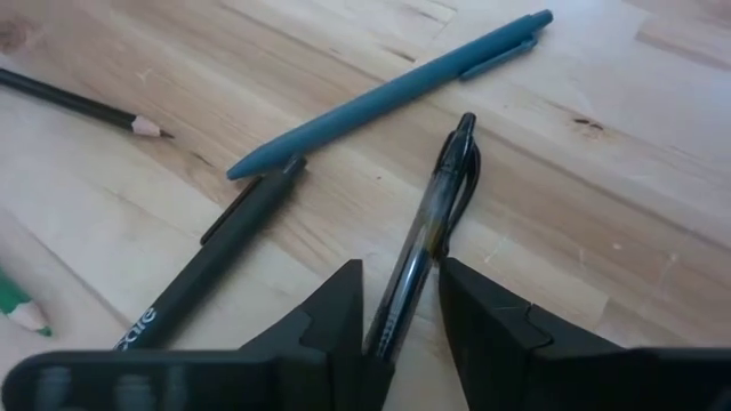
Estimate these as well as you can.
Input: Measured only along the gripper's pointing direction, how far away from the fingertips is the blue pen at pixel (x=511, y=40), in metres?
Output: 0.067 m
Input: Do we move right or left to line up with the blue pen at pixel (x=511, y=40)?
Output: right
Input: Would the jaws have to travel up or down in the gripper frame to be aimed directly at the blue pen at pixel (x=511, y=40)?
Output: up
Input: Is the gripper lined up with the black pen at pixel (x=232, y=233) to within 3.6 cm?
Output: no
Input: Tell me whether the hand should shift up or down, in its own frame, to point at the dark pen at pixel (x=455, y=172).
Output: up
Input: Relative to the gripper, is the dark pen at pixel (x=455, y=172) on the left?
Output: no
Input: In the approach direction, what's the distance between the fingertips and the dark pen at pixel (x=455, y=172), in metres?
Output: 0.023 m
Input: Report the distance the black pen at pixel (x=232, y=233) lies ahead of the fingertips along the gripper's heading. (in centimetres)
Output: 0.9 cm
